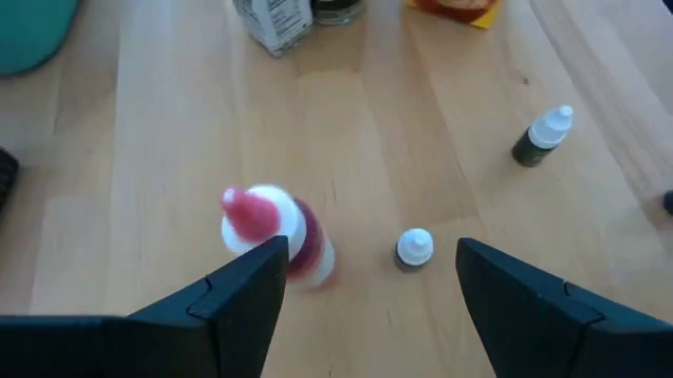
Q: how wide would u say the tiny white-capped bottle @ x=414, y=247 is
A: Around 0.019 metres
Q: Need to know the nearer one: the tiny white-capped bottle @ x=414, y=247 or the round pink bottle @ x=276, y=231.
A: The round pink bottle
